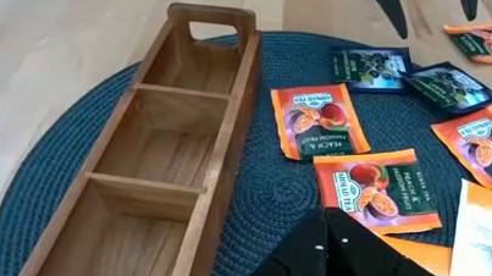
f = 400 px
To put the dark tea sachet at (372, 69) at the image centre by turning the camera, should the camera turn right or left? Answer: right
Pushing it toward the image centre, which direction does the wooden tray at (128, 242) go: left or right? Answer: right
